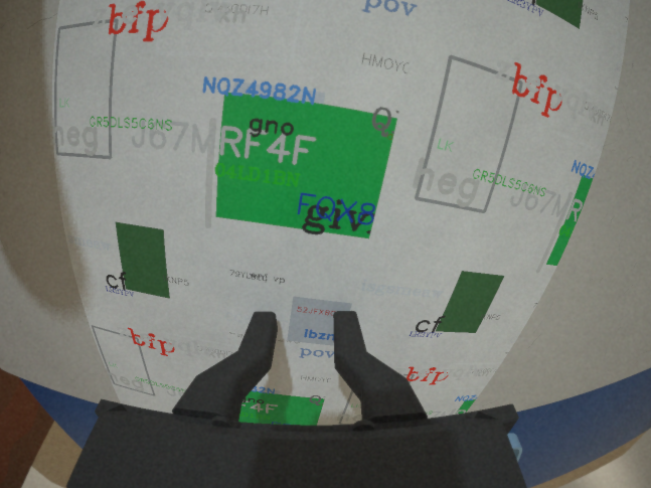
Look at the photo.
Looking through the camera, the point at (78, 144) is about 9.1 centimetres away.
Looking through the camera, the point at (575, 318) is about 13.7 centimetres away.
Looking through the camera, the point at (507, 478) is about 4.9 centimetres away.
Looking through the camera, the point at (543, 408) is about 18.3 centimetres away.
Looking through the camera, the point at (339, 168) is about 10.0 centimetres away.
